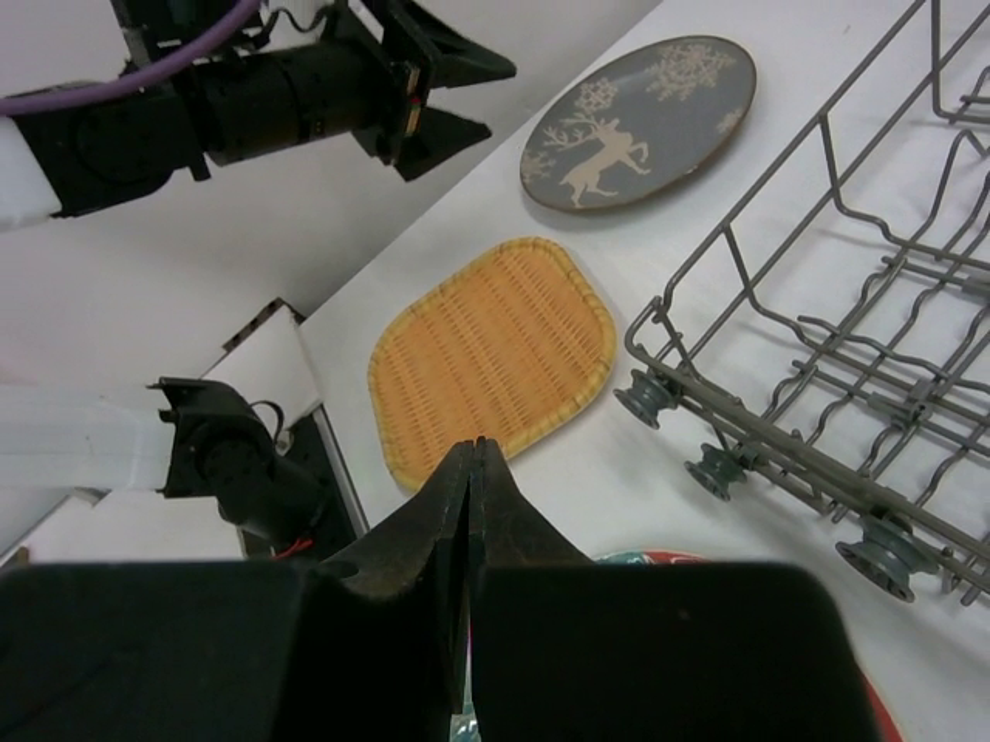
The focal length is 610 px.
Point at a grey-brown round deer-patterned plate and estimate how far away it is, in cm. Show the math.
Location: (652, 116)
Opposite edges: (523, 182), (754, 67)
Apparent size = √((754 − 523)² + (182 − 67)²) = 258 px
Physical size ≈ 21.1 cm
Depth = focal length × physical size / apparent size = 610 × 21.1 / 258 = 49.9 cm
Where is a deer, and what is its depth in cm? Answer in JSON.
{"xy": [621, 146], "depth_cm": 53.9}
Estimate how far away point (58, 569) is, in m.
0.034
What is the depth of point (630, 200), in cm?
48.4
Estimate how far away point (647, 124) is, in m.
0.535
